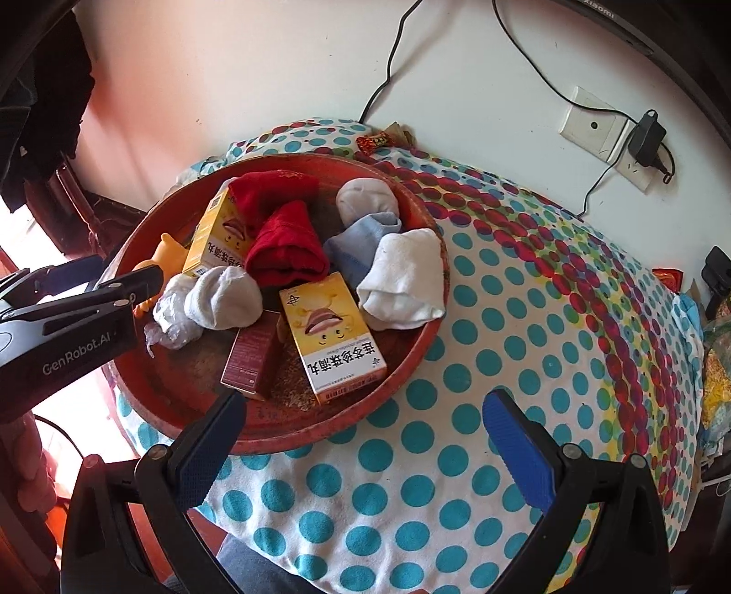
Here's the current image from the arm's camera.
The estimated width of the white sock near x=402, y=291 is 0.059m.
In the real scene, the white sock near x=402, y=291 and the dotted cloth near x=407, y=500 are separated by 0.144m, point to point.
